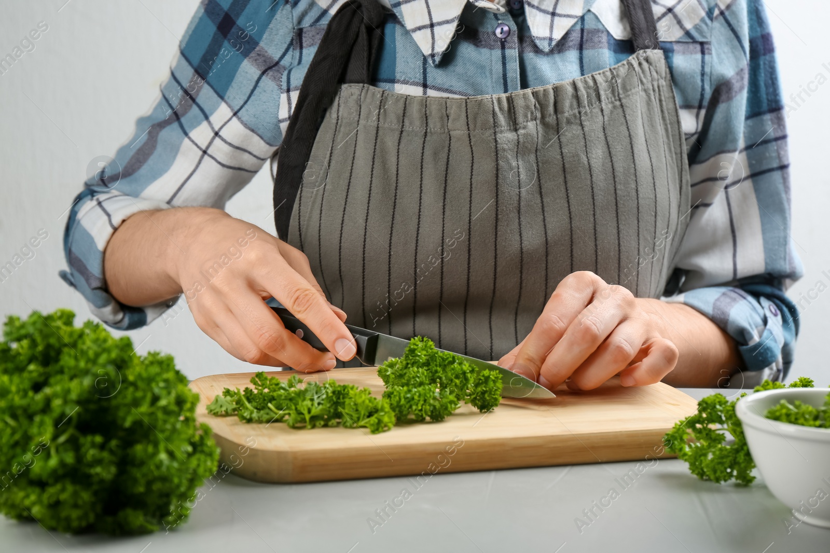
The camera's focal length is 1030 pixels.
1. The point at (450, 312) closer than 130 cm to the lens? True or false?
true
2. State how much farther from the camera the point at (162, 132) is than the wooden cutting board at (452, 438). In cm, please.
28 cm
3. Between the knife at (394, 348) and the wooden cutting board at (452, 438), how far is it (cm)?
13 cm
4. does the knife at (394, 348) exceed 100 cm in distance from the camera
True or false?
false
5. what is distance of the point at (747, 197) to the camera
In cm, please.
85 cm
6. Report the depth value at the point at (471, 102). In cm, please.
76 cm
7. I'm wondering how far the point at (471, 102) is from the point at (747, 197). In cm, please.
26 cm
